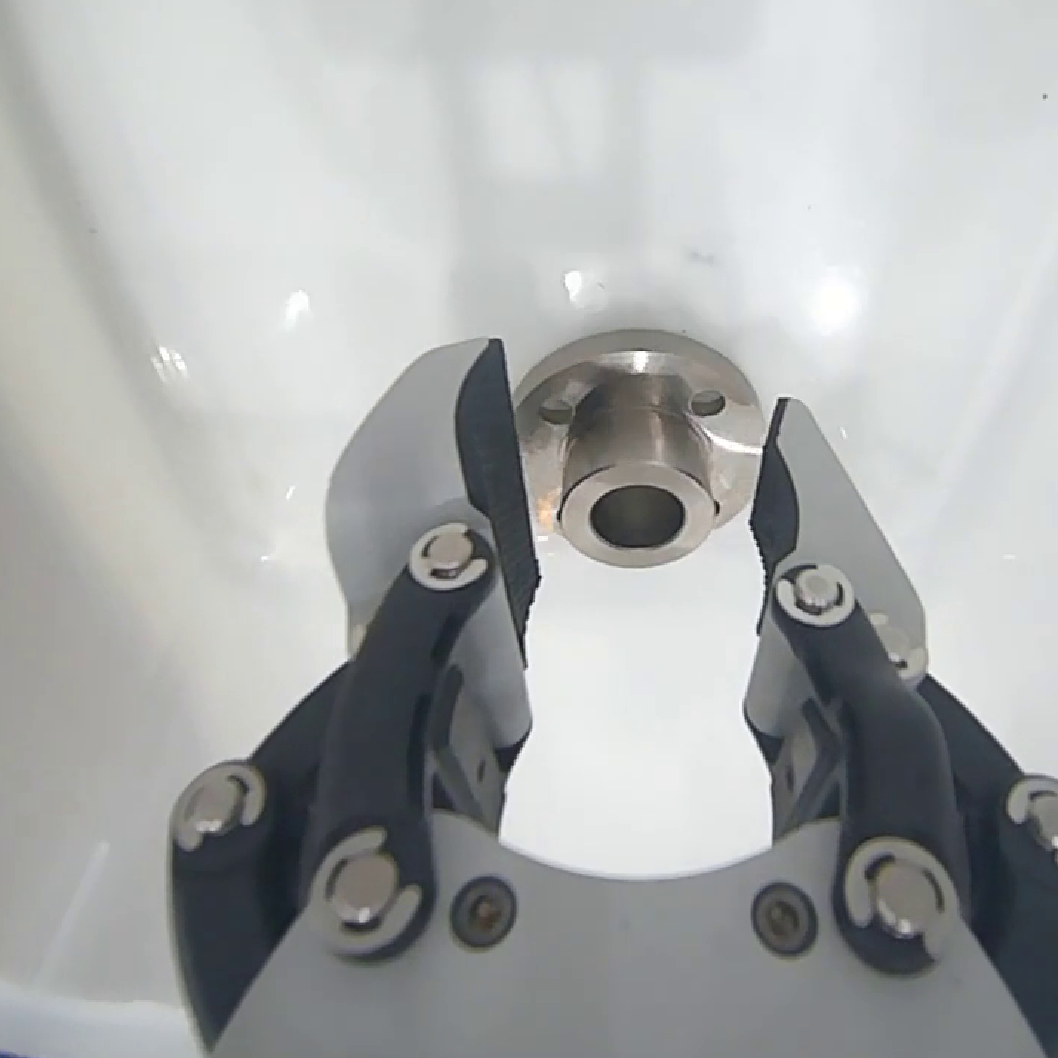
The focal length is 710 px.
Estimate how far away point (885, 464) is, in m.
0.164
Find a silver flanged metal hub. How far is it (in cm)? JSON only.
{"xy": [634, 457], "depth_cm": 12.8}
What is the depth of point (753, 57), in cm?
10.8
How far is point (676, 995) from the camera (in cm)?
5.3
